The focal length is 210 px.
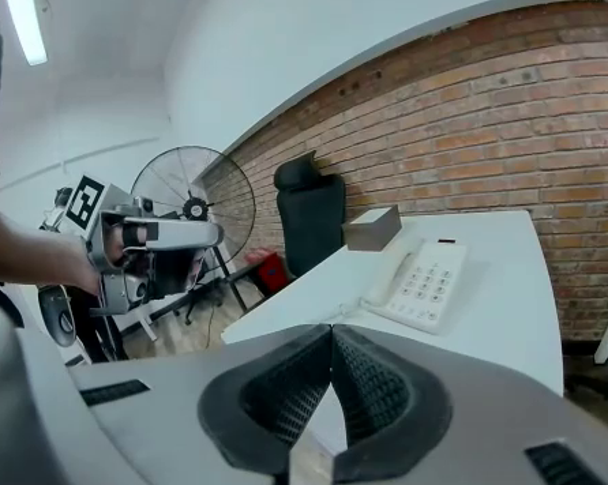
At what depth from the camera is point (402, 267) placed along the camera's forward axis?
0.383 metres

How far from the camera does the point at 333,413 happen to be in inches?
9.07

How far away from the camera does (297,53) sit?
742 millimetres

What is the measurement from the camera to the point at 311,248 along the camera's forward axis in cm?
113.4

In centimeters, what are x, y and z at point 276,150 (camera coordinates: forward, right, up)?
(130.9, -19.8, 61.4)

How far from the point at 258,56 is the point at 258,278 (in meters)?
1.303

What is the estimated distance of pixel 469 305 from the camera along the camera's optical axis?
28.9cm

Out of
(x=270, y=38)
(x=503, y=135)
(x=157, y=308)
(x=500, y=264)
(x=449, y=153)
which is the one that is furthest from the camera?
(x=157, y=308)

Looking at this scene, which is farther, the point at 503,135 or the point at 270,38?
the point at 270,38

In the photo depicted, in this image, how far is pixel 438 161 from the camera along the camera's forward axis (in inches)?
25.82

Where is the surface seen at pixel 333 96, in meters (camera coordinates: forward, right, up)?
(0.853, 0.127, 0.711)

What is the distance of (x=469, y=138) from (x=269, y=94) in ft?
3.295

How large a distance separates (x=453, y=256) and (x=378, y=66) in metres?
0.820

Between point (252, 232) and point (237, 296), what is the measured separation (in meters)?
0.758

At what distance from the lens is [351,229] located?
663 millimetres

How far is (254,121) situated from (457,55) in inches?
43.62

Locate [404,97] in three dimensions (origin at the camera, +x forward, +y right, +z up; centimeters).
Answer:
(63.8, 38.3, 57.3)

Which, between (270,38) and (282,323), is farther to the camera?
(270,38)

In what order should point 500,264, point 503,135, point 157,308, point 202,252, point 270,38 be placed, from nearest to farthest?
point 202,252, point 500,264, point 503,135, point 270,38, point 157,308

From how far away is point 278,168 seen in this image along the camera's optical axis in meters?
1.145

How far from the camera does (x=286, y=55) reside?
2.572 ft

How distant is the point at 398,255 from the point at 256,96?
1.198 meters

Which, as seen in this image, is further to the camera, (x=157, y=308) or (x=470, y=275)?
(x=157, y=308)
